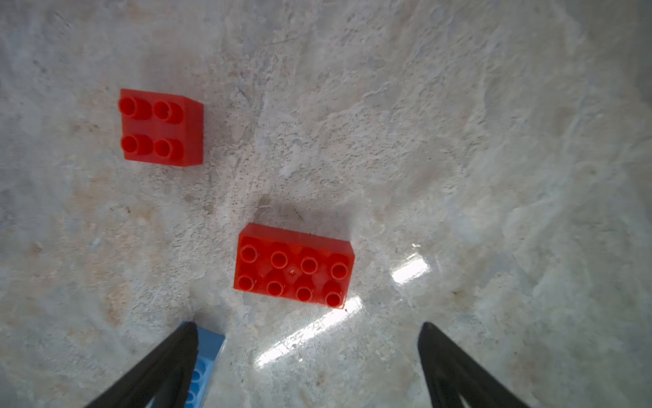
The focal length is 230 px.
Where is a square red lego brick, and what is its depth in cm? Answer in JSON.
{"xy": [161, 118], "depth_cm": 11.0}
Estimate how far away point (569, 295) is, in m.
0.145
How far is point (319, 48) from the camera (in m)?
0.121
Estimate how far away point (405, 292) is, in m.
0.148
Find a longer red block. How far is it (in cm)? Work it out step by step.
Pixel: (293, 265)
Opposite edges: (237, 255), (350, 276)
Size in pixels = √((350 - 237)² + (276 - 255)²) = 115 px
Physical size ≈ 6.2 cm
Distance from the camera = focal length × physical size / size in pixels = 230 × 6.2 / 115 = 12.4 cm
